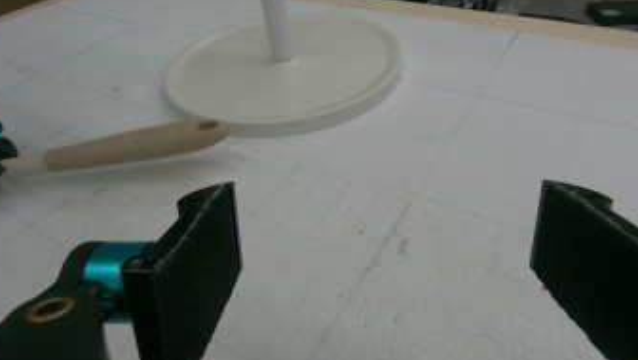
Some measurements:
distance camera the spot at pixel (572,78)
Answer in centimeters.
About 32 centimeters from the camera.
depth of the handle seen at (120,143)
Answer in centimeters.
It's 26 centimeters away.
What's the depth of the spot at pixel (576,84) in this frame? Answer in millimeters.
313 millimeters, roughly.
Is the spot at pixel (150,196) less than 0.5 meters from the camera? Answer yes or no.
yes
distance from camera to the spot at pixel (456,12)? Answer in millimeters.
That's 442 millimeters.
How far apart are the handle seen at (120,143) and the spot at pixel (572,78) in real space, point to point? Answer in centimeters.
I get 34 centimeters.
